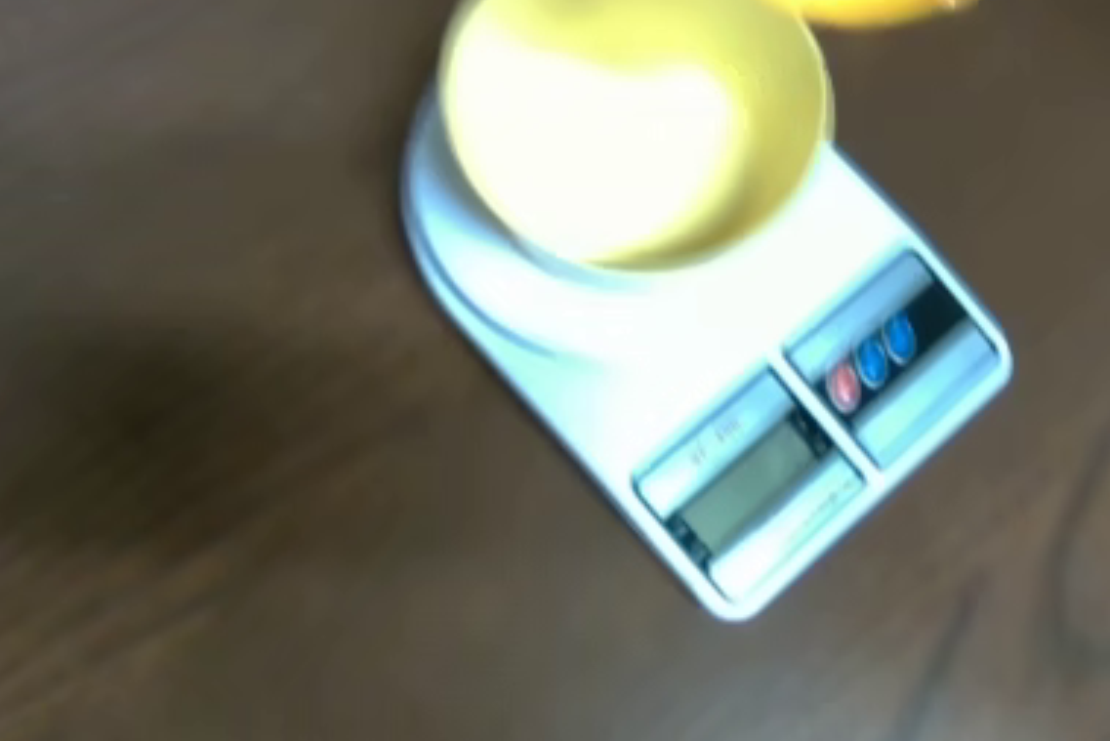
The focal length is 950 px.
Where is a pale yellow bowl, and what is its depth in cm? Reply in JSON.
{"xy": [634, 80], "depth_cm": 33.7}
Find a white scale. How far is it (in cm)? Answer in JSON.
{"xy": [751, 382], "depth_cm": 34.0}
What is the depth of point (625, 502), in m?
0.327
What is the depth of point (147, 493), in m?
0.339
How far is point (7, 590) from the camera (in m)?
0.328
